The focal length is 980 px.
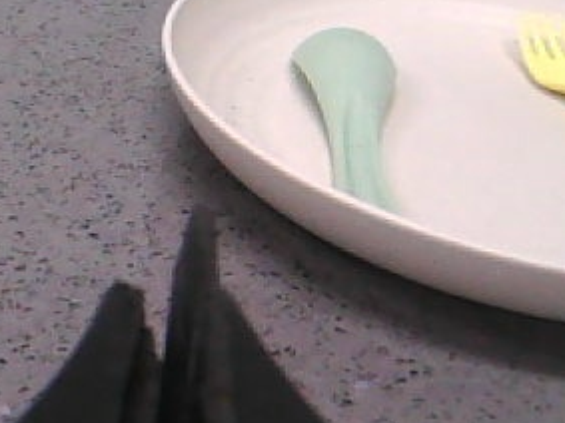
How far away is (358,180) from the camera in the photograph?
0.28m

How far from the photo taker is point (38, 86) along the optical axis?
32.2cm

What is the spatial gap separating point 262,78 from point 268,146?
0.05 m

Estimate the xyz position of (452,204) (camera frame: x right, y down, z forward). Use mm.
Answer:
(48, -2, 287)

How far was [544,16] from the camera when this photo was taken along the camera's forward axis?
15.58 inches

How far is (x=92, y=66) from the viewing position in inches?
13.45

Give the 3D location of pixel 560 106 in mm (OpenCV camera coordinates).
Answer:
(95, -37, 350)

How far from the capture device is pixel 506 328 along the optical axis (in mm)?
246

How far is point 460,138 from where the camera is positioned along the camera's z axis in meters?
0.32

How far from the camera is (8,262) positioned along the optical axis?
0.24m

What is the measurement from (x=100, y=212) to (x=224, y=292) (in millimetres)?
159

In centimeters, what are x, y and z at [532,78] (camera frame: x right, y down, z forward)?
(9.0, -4.9, 36.7)

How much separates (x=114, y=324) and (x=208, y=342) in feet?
0.04

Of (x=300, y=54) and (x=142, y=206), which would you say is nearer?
(x=142, y=206)

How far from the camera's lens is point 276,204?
255mm

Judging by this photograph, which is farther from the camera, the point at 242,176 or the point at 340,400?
the point at 242,176

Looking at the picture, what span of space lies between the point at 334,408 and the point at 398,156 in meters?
0.11

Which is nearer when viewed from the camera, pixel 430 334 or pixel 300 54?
pixel 430 334

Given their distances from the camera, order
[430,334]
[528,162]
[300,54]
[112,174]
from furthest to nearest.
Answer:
[300,54] → [528,162] → [112,174] → [430,334]

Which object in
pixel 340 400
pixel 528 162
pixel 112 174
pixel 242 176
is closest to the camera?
pixel 340 400

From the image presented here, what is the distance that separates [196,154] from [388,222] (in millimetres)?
91

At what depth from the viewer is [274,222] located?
0.888 feet

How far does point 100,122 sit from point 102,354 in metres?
0.22
